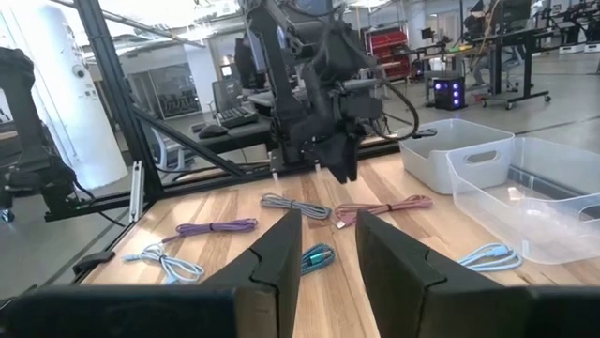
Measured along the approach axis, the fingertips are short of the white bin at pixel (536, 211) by 7.5in.
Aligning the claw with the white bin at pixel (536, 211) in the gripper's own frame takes 9.2in to the right and 3.7in down.
